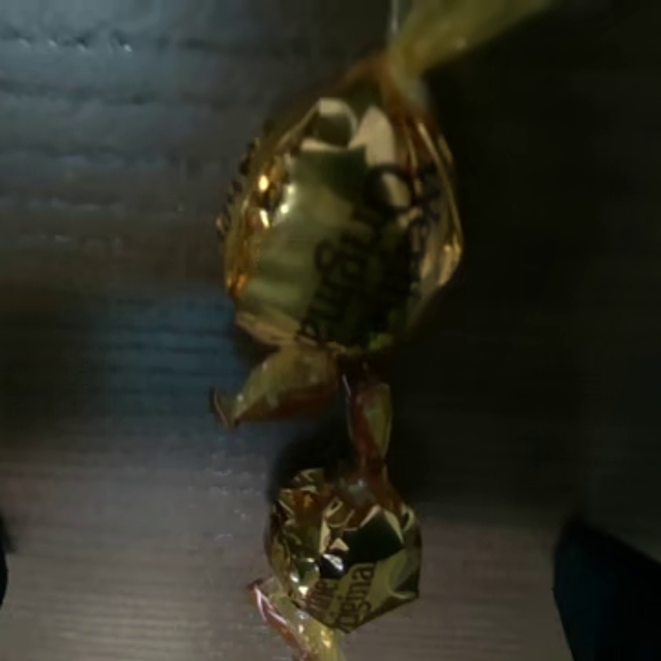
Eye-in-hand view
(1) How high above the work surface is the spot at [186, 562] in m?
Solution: The spot at [186, 562] is 0.000 metres above the work surface.
